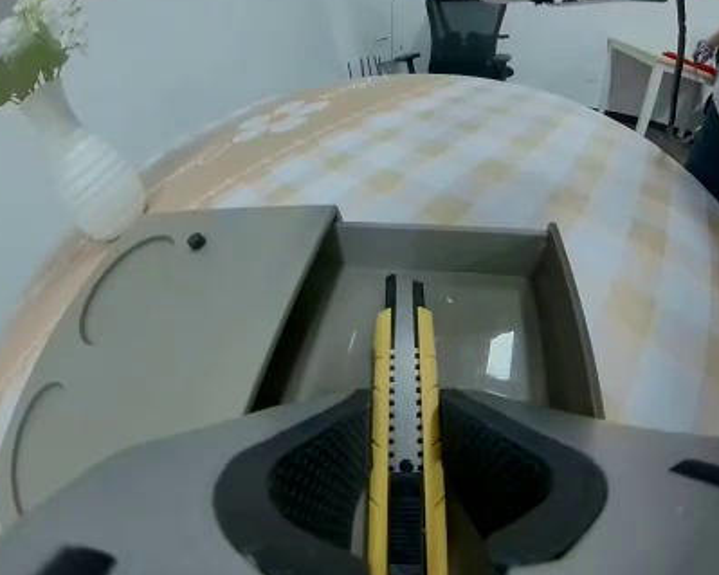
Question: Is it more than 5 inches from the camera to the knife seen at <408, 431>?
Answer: nope

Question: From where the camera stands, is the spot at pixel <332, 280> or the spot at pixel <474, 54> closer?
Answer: the spot at pixel <332, 280>

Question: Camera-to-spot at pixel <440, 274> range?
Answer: roughly 5.8 inches

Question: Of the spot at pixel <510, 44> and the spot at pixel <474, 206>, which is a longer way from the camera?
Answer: the spot at pixel <510, 44>

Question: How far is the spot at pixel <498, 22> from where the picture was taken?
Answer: roughly 40.1 inches

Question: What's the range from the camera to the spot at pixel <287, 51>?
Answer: roughly 48.0 inches

